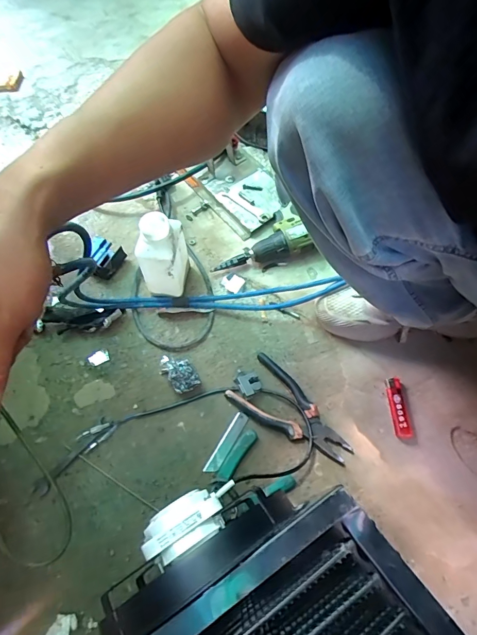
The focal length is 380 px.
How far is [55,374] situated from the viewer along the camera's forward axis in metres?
0.602

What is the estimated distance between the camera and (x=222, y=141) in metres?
0.364

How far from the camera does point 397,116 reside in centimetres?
23.5

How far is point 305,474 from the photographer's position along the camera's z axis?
1.749 ft

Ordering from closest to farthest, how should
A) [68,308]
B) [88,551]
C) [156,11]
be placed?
1. [88,551]
2. [68,308]
3. [156,11]

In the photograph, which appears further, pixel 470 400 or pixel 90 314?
pixel 90 314

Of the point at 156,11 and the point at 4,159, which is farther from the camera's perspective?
the point at 156,11

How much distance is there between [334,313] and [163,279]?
0.277 meters

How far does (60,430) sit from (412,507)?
499 millimetres

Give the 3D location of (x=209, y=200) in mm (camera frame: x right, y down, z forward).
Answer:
(-57, -230, 754)

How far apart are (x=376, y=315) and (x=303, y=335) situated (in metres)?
0.119

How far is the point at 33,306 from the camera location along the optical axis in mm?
240

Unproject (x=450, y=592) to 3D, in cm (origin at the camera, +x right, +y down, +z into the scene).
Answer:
(25.6, 33.1, 46.2)

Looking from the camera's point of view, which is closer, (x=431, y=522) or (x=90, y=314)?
(x=431, y=522)

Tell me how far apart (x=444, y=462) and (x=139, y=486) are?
0.423 meters

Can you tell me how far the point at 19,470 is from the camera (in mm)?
531

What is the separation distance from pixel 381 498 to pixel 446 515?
81 mm

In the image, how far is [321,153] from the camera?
0.258m

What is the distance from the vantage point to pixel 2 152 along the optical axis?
862 millimetres

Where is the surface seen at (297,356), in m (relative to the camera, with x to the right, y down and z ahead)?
(0.095, 0.063, 0.619)

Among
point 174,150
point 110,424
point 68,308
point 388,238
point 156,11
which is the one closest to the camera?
point 388,238

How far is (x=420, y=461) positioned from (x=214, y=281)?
0.426m

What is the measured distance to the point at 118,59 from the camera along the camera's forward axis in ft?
3.340
